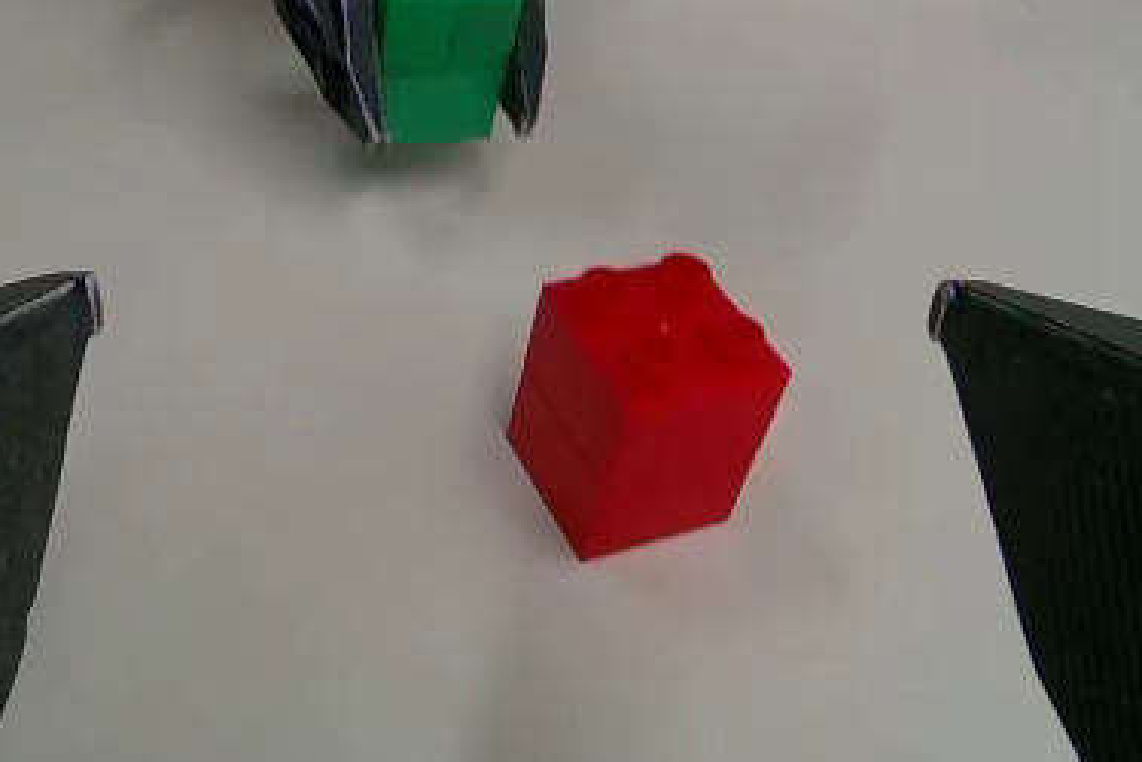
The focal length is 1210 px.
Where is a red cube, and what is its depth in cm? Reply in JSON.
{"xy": [647, 406], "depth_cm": 18.0}
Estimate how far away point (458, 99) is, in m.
0.258
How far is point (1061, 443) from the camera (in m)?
0.082
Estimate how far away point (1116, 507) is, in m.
0.075
